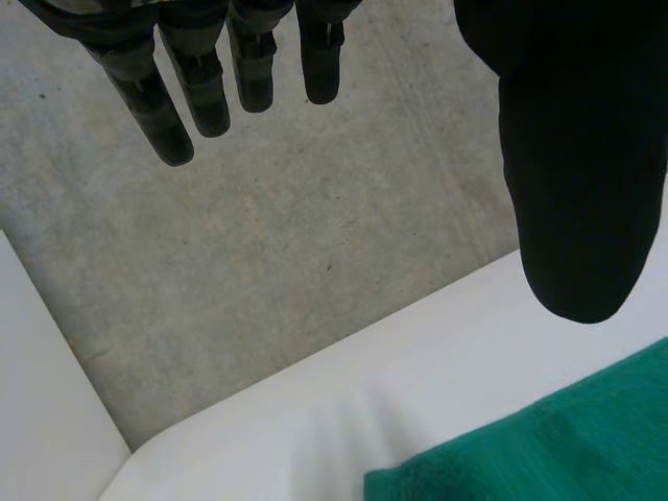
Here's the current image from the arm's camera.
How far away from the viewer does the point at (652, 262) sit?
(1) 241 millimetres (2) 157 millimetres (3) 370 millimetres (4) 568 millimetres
(3) 370 millimetres
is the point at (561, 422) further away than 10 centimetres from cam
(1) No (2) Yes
(2) Yes
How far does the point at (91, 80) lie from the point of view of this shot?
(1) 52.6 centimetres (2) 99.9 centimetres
(1) 52.6 centimetres
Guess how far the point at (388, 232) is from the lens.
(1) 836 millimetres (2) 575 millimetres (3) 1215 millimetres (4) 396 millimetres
(2) 575 millimetres
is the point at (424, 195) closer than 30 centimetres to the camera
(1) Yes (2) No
(2) No
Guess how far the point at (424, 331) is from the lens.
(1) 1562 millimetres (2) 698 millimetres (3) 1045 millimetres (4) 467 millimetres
(4) 467 millimetres
